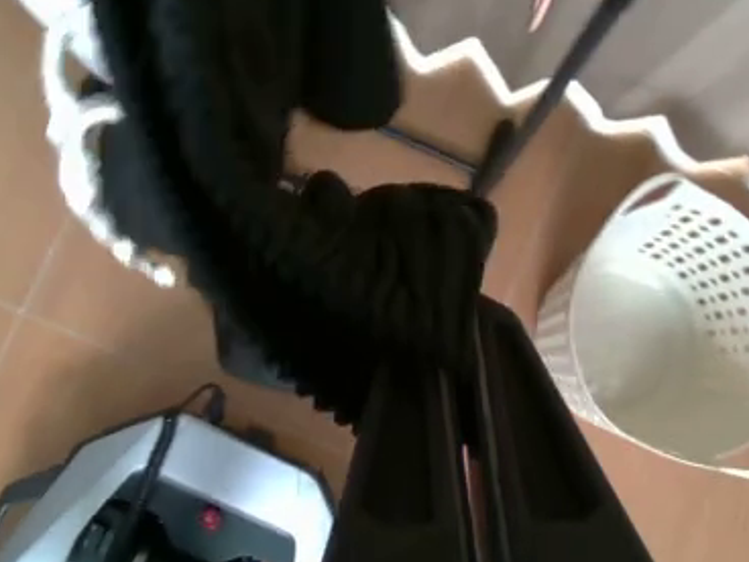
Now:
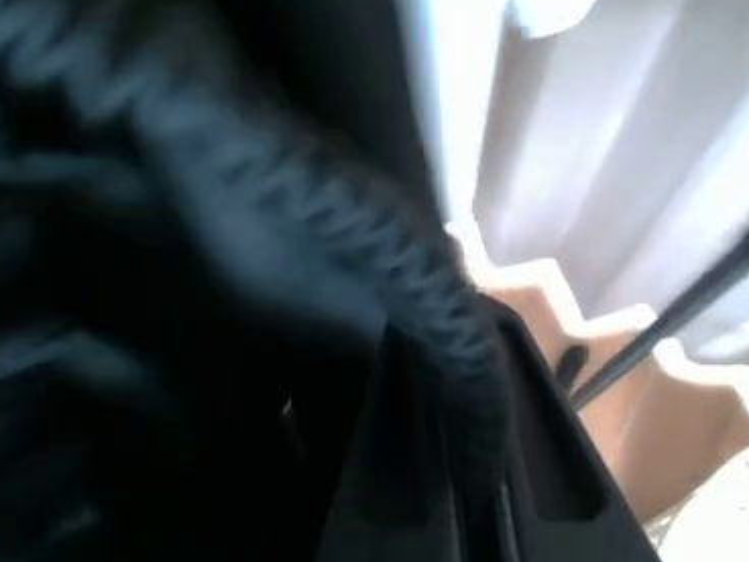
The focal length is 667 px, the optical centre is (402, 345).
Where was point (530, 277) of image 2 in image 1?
[459, 54]
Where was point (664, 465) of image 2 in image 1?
[587, 215]
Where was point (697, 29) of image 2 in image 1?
out of view
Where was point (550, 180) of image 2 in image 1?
out of view
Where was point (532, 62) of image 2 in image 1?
out of view
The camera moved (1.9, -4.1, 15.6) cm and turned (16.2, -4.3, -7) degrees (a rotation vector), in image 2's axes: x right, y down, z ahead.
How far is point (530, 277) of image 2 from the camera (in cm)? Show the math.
In image 1: (459, 54)
Lens distortion: small
With the camera's turn undone = (459, 54) rotated by (-16.2, 4.3, 7) degrees = (526, 268)
Shift in y = 268 − 277 = -9 px, too small to triangulate
Estimated depth ≈ 124.2 cm
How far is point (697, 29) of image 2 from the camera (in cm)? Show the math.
In image 1: out of view, so can't triangulate
Estimated depth ≈ 65.4 cm
